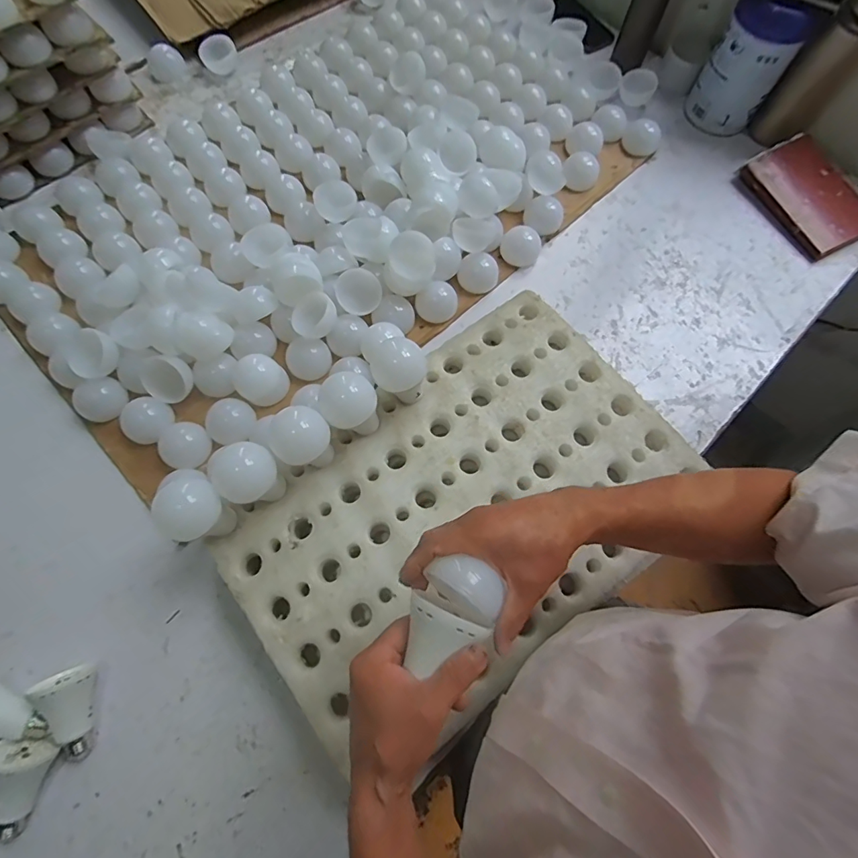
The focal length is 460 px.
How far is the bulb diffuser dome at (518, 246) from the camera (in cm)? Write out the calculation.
Opposite edges: (520, 225), (520, 268)
Actual size ≈ 7.1 cm
Size in pixels = 268 − 225 = 43 px
Distance = focal length × actual size / size in pixels = 460 × 7.1 / 43 = 76.0 cm
